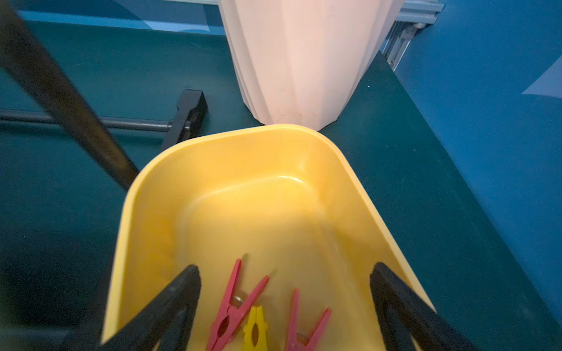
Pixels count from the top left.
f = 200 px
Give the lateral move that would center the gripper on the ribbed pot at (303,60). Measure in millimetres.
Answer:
Right by 19 millimetres.
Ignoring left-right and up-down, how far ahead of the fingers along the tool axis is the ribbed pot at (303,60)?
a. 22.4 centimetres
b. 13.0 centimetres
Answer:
b. 13.0 centimetres
